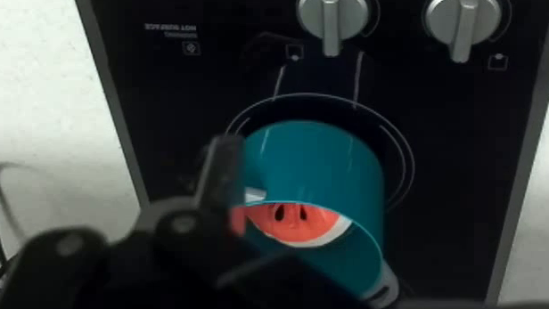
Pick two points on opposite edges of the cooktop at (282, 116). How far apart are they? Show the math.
Physical size ~ 29.8 cm
Edge pixels: (111, 114), (541, 121)
Apparent size = sqrt((541 - 111)**2 + (121 - 114)**2) = 430 px
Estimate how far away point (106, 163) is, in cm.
52.7
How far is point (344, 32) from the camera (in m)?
0.390
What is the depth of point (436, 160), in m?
0.465
